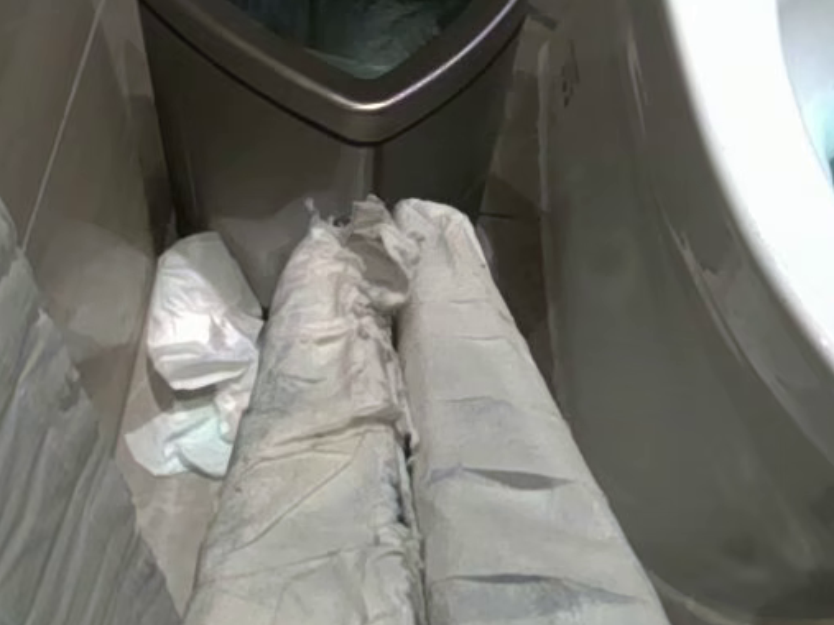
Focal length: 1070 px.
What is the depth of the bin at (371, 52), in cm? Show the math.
Actual size ~ 25.8 cm
Edges: (153, 94), (520, 24)
Size in pixels = sqrt((520 - 153)**2 + (94 - 24)**2) = 374 px
Depth = focal length * actual size / size in pixels = 1070 * 25.8 / 374 = 73.8 cm
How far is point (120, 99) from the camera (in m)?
0.77
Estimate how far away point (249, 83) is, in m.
0.67
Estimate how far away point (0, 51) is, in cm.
54.0
